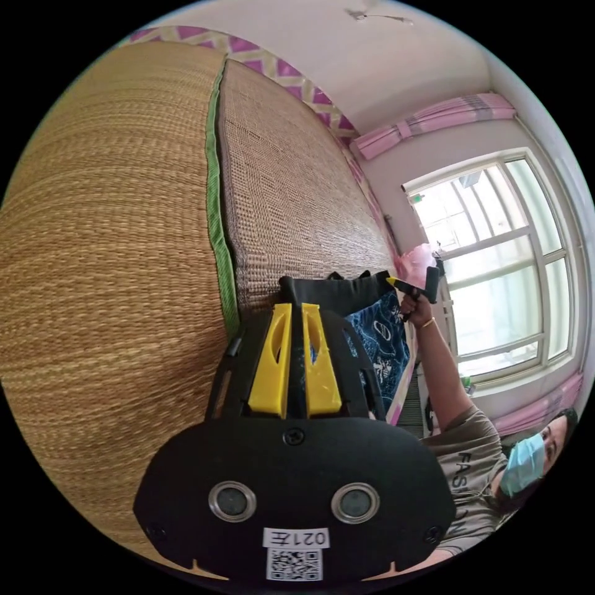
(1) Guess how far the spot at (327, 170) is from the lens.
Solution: About 23.7in
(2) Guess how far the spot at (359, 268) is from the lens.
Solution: About 20.7in
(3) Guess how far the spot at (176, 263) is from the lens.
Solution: About 5.4in
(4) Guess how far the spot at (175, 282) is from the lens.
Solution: About 5.3in
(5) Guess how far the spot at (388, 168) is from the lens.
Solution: About 58.9in
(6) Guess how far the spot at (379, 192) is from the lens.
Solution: About 63.9in
